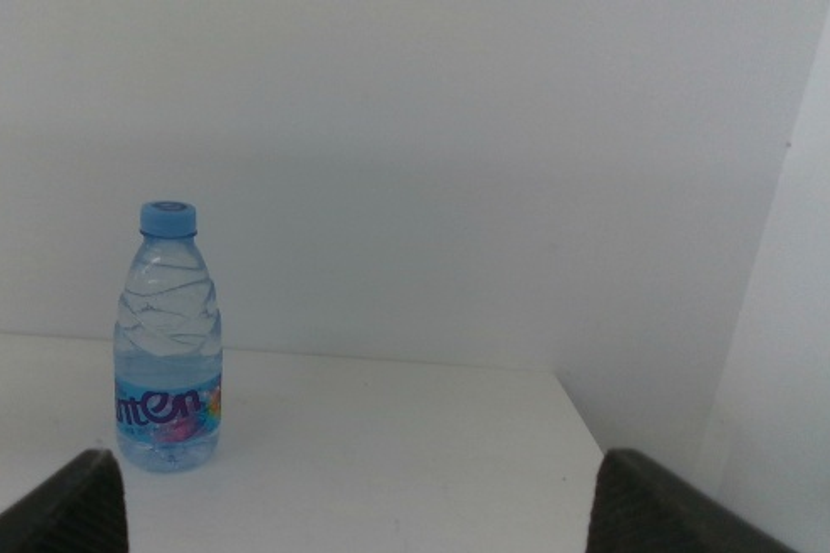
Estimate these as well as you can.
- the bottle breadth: 2.4 inches
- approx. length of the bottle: 6.5 inches
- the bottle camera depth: 17.5 inches
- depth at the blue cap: 17.0 inches
